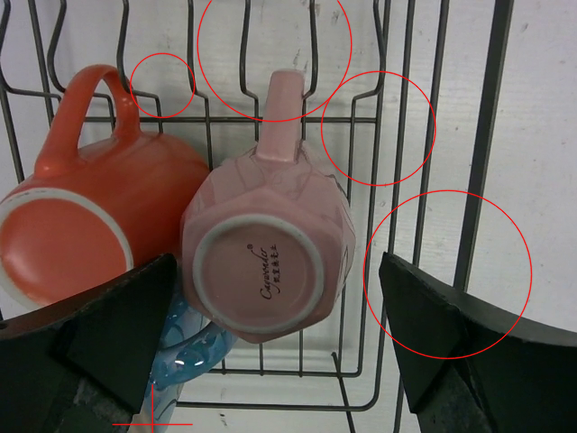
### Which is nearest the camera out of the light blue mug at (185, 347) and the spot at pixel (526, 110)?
the light blue mug at (185, 347)

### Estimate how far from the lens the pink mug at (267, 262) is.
around 125 millimeters

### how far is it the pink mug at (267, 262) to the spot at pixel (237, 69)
around 159 millimeters

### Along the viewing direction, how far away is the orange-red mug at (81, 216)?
around 130 millimeters

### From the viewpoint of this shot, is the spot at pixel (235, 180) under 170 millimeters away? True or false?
true

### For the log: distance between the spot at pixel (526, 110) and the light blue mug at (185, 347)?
around 257 millimeters

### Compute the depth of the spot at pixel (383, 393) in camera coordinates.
around 305 millimeters

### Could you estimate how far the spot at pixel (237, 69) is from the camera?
around 232 millimeters

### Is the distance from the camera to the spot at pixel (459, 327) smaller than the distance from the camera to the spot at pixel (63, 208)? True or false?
true

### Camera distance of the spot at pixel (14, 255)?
around 134 millimeters

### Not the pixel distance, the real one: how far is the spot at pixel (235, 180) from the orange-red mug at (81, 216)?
around 59 millimeters

